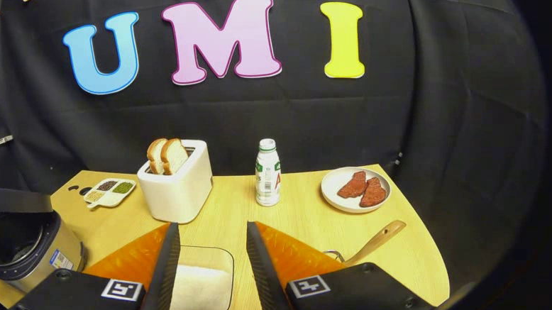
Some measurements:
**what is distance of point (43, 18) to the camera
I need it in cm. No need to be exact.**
Looks like 36 centimetres.

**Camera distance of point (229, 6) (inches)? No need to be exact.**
22 inches, roughly.

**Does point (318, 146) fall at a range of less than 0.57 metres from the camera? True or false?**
false

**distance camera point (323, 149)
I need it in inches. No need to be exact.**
Looks like 35 inches.

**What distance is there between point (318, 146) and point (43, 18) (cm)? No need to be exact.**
approx 125 centimetres

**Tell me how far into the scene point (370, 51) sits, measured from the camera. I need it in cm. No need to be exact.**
Maybe 73 centimetres.

